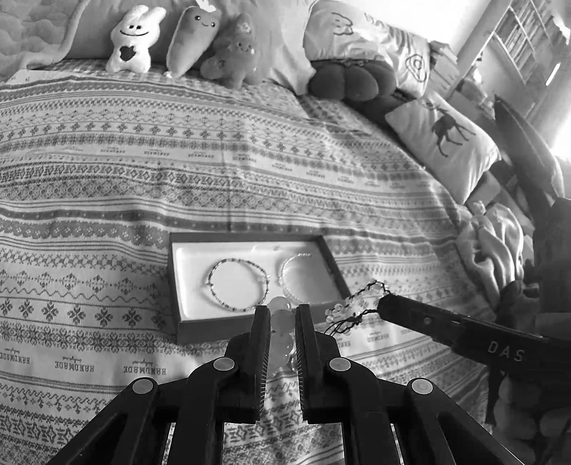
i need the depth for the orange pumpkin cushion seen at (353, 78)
It's roughly 68.8 cm from the lens.
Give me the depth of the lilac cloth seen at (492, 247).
It's 43.9 cm away.
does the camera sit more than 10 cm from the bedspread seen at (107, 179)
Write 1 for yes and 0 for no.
1
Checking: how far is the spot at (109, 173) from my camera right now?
27.1 cm or so.
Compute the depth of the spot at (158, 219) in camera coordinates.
28.1 cm or so.
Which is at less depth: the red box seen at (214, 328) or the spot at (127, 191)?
That would be the red box seen at (214, 328).
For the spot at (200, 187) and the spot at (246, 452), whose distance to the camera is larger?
The spot at (200, 187) lies farther out.
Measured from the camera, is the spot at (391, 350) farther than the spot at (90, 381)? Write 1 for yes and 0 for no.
1
